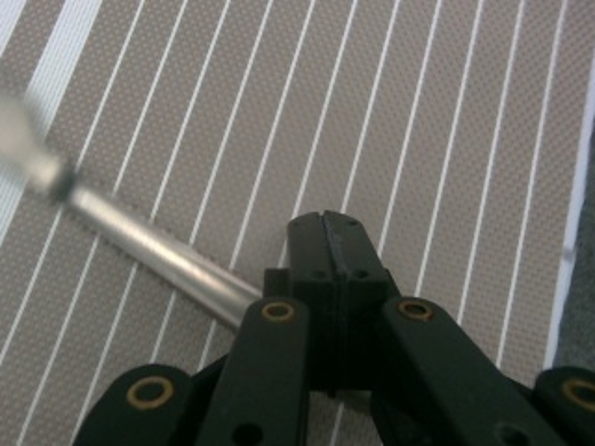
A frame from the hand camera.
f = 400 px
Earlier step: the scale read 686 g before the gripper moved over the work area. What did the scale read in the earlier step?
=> The scale read 686 g.
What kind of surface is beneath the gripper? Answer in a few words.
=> A striped cloth or mat
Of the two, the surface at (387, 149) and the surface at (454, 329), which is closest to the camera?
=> the surface at (454, 329)
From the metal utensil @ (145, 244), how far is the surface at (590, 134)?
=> 5.3 inches
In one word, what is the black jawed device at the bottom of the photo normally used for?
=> Gripping
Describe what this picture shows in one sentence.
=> A black gripper is closed above a striped grey-brown and white cloth, with a blurry silver metal utensil extending to the upper left.
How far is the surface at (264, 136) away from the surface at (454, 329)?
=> 3.0 inches
